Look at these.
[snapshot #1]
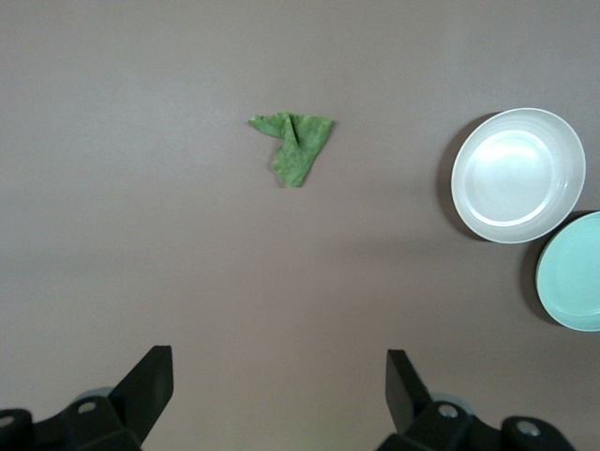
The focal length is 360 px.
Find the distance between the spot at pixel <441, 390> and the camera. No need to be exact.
In camera coordinates, the spot at pixel <441, 390> has a depth of 62 centimeters.
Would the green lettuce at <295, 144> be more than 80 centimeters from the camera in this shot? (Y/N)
N
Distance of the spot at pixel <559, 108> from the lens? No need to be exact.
In this image, the depth of the spot at pixel <559, 108> is roughly 53 centimeters.
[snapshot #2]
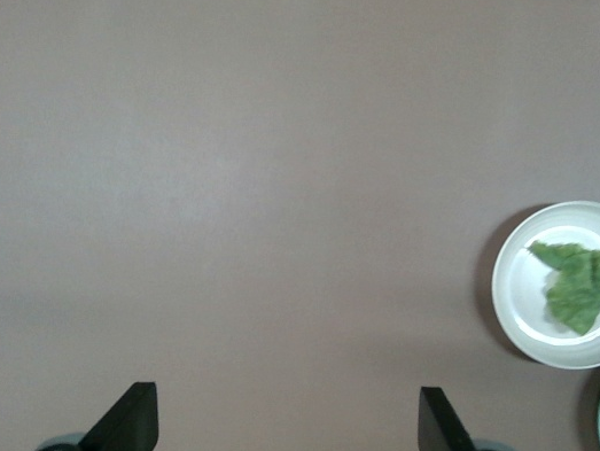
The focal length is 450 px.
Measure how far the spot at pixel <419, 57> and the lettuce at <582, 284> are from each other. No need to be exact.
The vector from the spot at pixel <419, 57> to the lettuce at <582, 284> has a length of 33 centimeters.
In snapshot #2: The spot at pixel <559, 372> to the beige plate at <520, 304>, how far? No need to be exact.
From the spot at pixel <559, 372> to the beige plate at <520, 304> it is 10 centimeters.
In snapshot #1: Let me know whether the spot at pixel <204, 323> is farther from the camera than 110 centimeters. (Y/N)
N
